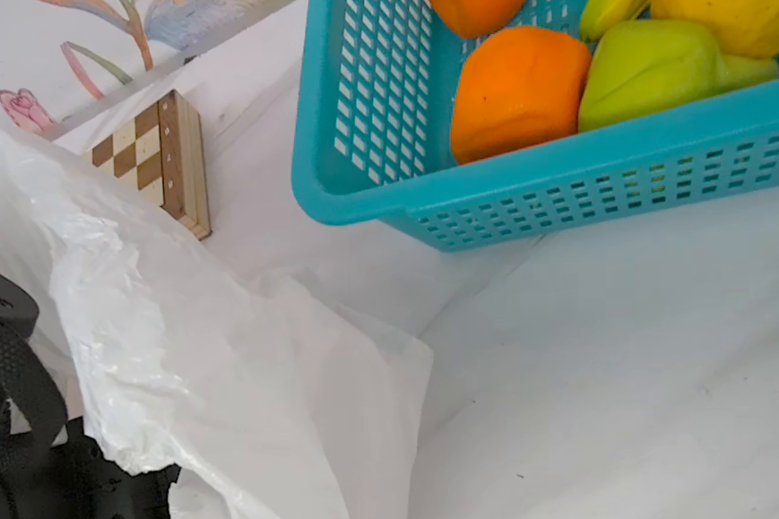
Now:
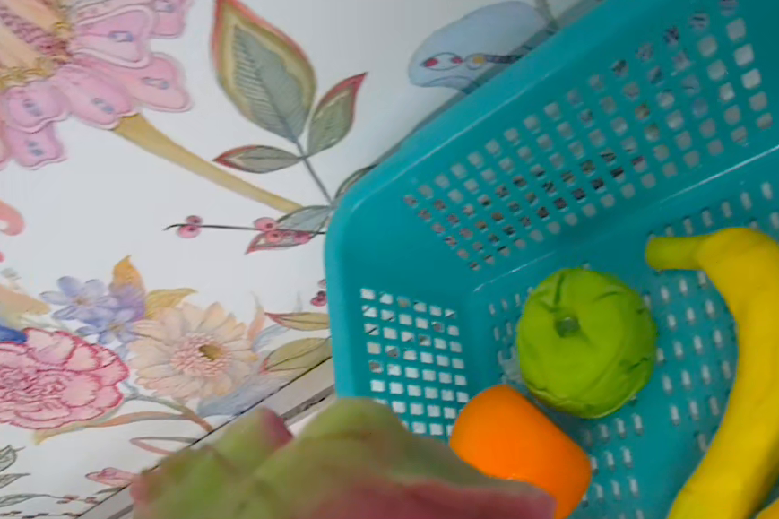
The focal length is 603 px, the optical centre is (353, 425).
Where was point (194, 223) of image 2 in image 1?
out of view
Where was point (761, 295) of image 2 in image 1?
out of view
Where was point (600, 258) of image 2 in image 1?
out of view
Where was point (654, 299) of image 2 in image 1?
out of view
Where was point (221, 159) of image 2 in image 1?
out of view
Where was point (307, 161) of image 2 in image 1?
out of view
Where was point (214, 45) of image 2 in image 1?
out of view
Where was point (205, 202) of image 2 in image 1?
out of view
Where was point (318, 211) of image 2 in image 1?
out of view
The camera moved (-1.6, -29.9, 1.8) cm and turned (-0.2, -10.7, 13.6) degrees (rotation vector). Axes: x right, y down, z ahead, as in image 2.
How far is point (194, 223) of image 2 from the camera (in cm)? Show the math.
Match in image 1: out of view, so can't triangulate
Depth ≈ 36.3 cm
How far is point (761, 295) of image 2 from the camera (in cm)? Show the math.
Match in image 1: out of view, so can't triangulate
Depth ≈ 26.4 cm
